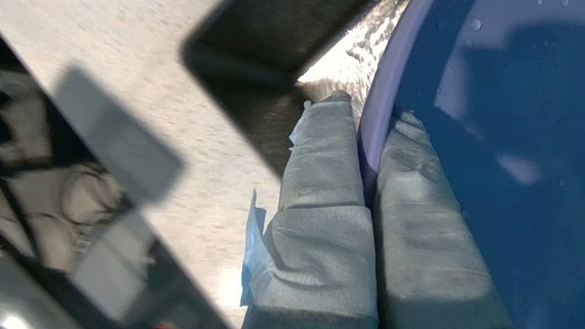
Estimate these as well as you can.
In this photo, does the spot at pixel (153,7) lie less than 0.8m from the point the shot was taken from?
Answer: Yes.
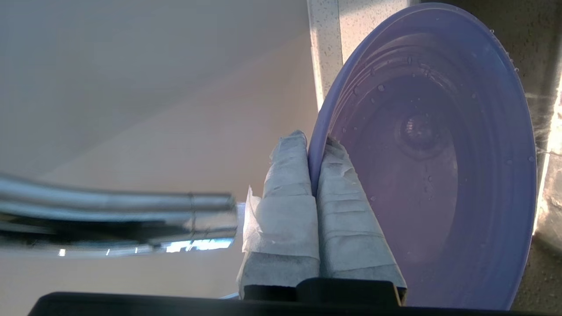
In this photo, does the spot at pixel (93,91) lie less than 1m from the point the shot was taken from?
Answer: Yes.
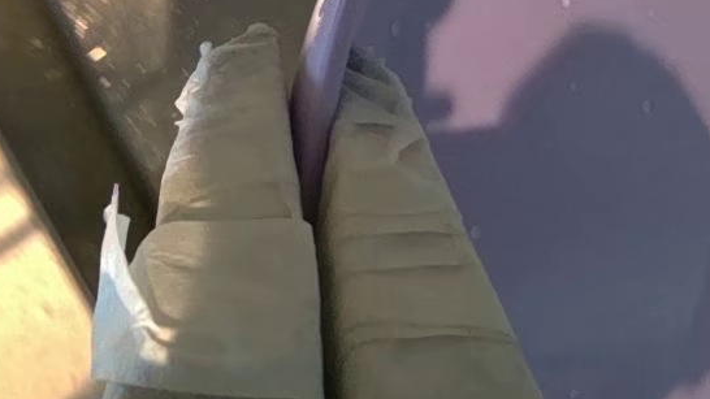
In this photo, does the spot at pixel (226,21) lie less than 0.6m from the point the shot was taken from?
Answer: Yes.
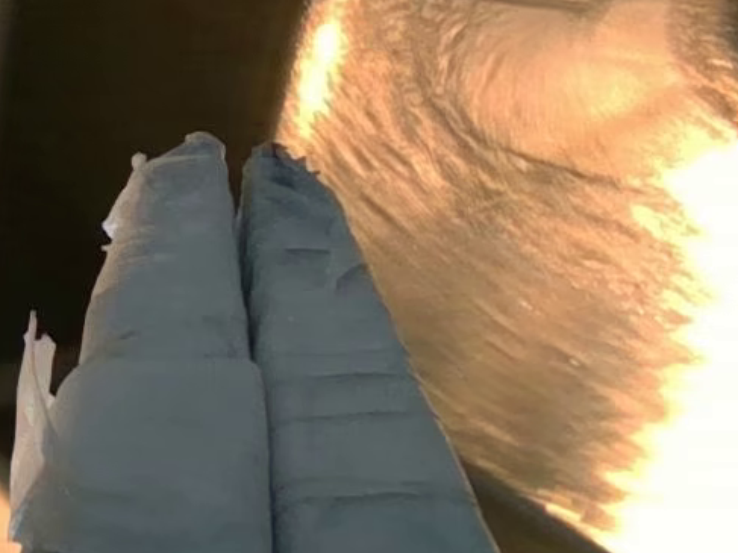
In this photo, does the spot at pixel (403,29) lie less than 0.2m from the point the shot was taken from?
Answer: No.
